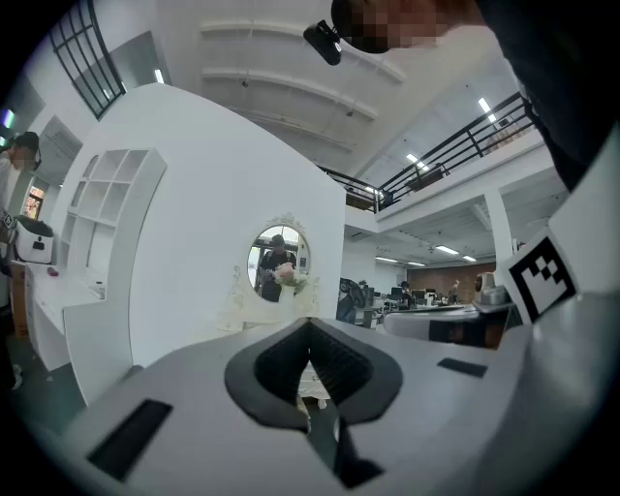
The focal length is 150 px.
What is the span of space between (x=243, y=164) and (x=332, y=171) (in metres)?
2.846

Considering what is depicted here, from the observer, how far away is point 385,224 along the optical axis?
3203mm

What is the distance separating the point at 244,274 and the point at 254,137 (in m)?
1.255

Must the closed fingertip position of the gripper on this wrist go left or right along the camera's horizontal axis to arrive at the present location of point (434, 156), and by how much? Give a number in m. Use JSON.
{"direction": "right", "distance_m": 2.767}

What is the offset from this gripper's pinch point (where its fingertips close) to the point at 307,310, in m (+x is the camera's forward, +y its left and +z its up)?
(0.906, 0.021, -0.414)

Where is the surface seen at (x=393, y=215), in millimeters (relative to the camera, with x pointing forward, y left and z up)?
(2922, -1857, 688)

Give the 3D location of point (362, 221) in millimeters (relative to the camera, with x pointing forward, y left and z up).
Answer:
(3280, -1250, 595)

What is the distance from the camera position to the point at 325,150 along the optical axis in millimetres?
5066

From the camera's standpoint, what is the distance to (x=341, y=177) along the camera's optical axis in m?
3.519

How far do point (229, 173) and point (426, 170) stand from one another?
3.579m

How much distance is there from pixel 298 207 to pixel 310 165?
49.3cm

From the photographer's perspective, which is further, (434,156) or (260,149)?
(434,156)

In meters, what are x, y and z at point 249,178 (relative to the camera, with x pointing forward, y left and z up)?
(1.058, 0.478, 0.544)

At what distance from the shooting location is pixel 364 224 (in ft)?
10.769

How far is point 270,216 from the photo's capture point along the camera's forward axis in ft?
3.471

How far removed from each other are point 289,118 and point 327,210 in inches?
195.80

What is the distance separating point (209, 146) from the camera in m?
1.001

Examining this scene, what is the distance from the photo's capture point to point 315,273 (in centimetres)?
108.9

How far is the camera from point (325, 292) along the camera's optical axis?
1099 millimetres

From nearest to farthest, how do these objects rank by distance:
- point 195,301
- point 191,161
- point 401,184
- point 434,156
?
point 195,301, point 191,161, point 434,156, point 401,184

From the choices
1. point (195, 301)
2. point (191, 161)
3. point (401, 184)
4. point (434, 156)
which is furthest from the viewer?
point (401, 184)

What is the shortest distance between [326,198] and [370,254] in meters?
4.185

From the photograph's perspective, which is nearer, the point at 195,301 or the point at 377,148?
the point at 195,301

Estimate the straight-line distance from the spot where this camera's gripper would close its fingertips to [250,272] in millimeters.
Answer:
953

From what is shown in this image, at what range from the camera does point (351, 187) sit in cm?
383.2

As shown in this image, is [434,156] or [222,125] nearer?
[222,125]

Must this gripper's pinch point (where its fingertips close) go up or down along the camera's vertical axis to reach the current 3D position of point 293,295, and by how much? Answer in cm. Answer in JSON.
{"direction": "down", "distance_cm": 27.2}
